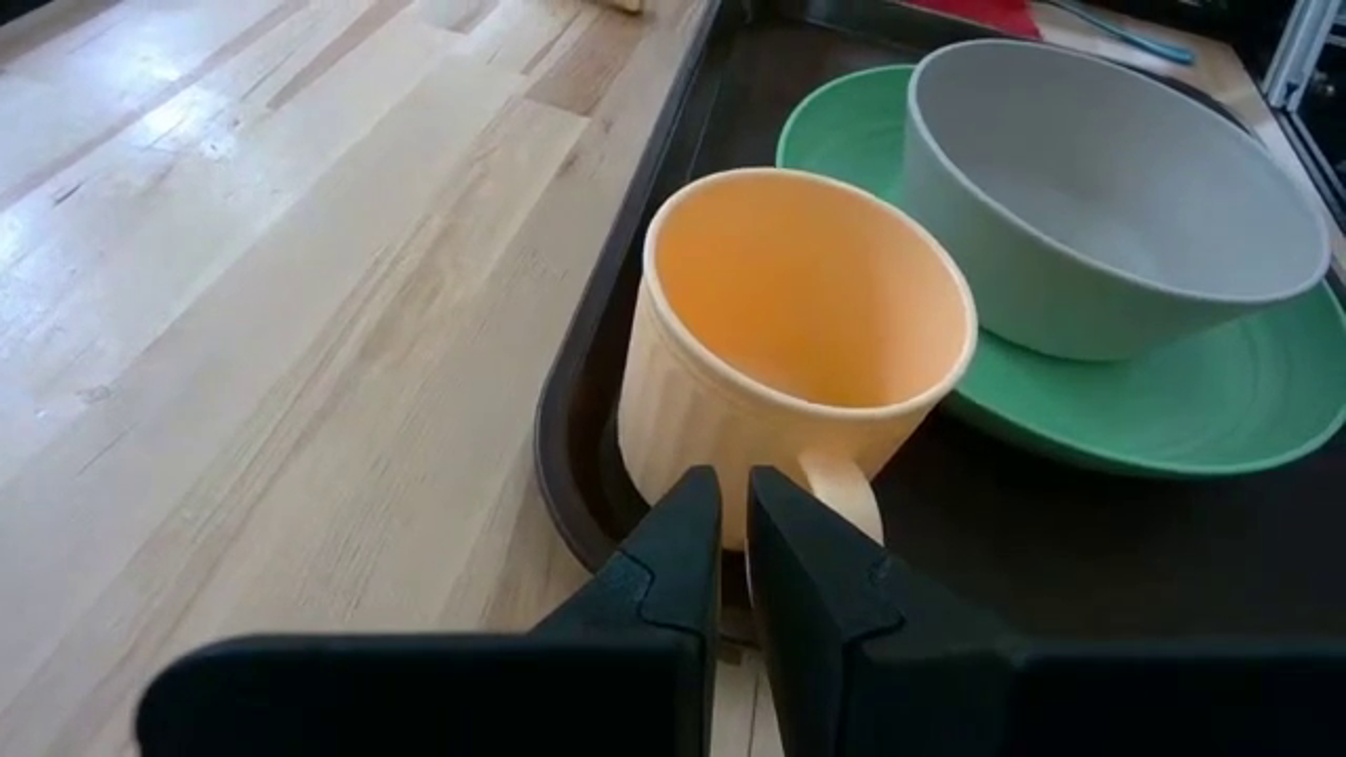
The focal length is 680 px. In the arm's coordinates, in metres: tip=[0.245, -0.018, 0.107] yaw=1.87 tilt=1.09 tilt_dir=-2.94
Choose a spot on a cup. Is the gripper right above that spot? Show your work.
Cup: at (806, 324)
Where the gripper would land: (643, 710)
Gap right in the image ≈ 0.043 m
Gap up in the image ≈ 0.104 m
Image right, in the arm's axes = (cos(yaw), sin(yaw)) = (cos(1.87), sin(1.87)) = (-0.295, 0.956)
Image up, in the arm's axes = (-sin(yaw), cos(yaw)) = (-0.956, -0.295)
Move = gap right × image right + gap up × image up = 0.043 × (-0.295, 0.956) + 0.104 × (-0.956, -0.295) = (-0.112, 0.010) m
Target = tip + move = (0.245, -0.018) + (-0.112, 0.010) = (0.133, -0.008) m
Length of the move = √((-0.112)² + 0.010²) = 0.112 m
Lined up (within 0.02 m)? 0.112 ≥ 0.02, so no
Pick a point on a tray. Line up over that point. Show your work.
Tray: at (1100, 556)
Where the gripper would land: (643, 710)
Gap right in the image ≈ 0.164 m
Gap up in the image ≈ 0.057 m
Image right, in the arm's axes = (cos(yaw), sin(yaw)) = (cos(1.87), sin(1.87)) = (-0.295, 0.956)
Image up, in the arm's axes = (-sin(yaw), cos(yaw)) = (-0.956, -0.295)
Move = gap right × image right + gap up × image up = 0.164 × (-0.295, 0.956) + 0.057 × (-0.956, -0.295) = (-0.103, 0.140) m
Target = tip + move = (0.245, -0.018) + (-0.103, 0.140) = (0.142, 0.122) m
Length of the move = √((-0.103)² + 0.140²) = 0.174 m
Lined up already (within 0.02 m)? 0.174 ≥ 0.02, so no
